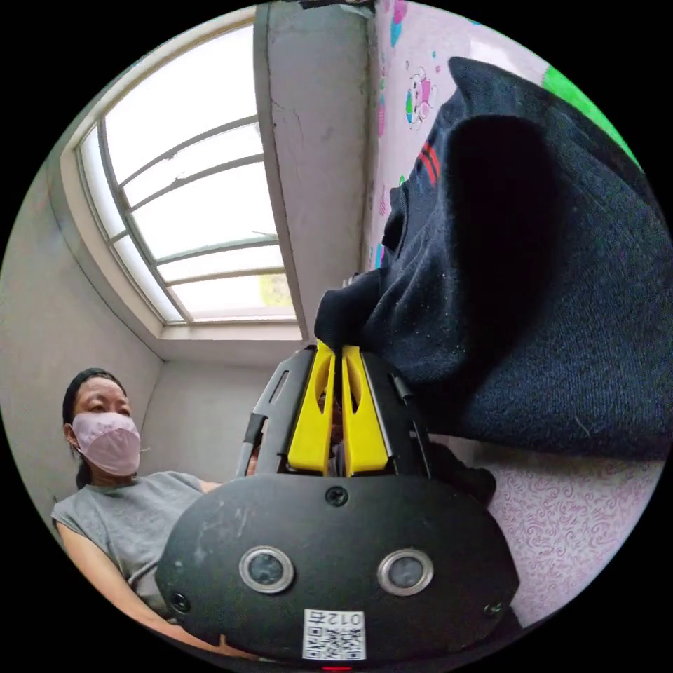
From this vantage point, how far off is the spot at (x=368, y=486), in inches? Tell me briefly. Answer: Looks like 1.8 inches.
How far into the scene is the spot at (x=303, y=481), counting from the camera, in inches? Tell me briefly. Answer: Somewhere near 1.8 inches.
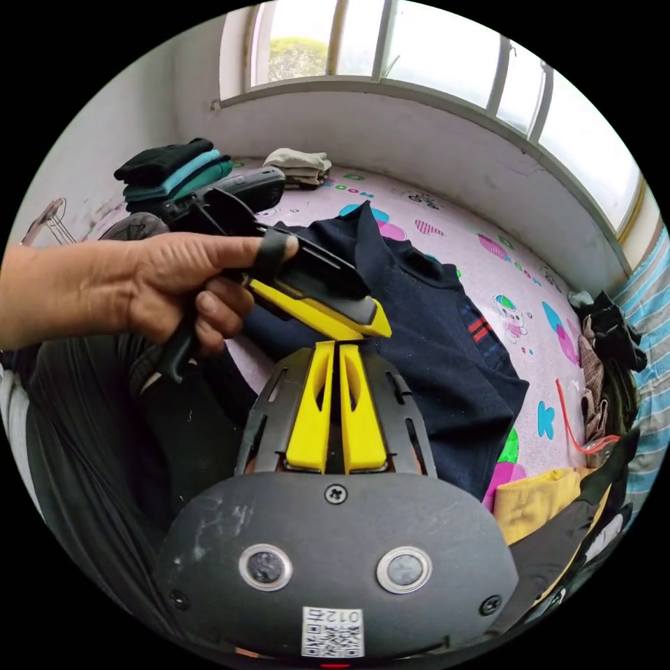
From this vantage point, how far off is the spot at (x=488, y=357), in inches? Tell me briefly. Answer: Looks like 12.6 inches.
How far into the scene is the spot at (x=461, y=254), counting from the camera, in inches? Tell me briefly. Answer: Somewhere near 19.6 inches.
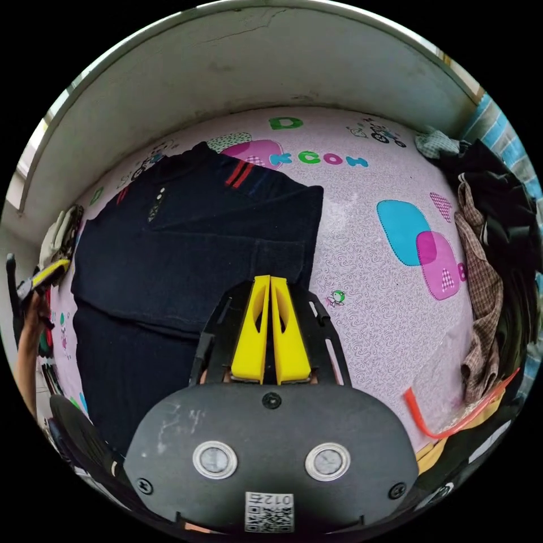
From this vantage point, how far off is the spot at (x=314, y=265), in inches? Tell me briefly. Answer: Looks like 8.8 inches.
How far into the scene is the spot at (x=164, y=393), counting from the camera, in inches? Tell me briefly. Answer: Somewhere near 7.0 inches.
